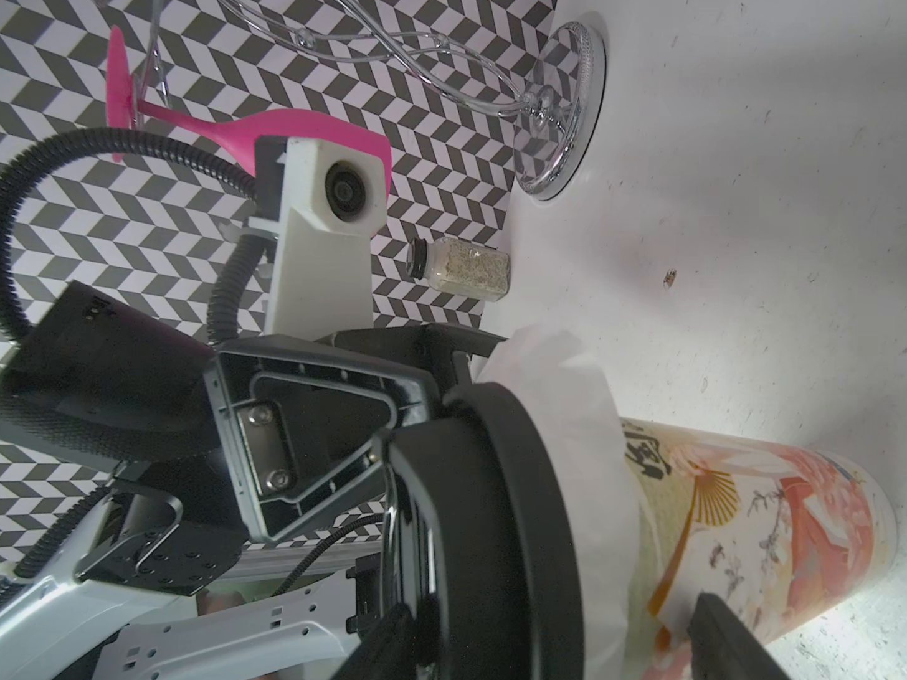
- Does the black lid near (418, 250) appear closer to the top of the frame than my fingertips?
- yes
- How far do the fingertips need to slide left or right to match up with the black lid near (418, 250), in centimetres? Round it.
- left 11 centimetres
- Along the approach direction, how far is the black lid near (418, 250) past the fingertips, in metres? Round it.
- ~0.40 metres
